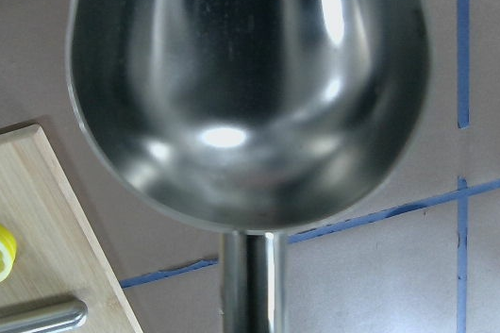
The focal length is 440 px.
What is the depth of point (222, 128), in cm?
11.1
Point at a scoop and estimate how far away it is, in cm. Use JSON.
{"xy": [248, 47], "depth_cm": 12.6}
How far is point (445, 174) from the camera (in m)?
0.401
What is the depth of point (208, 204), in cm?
9.9
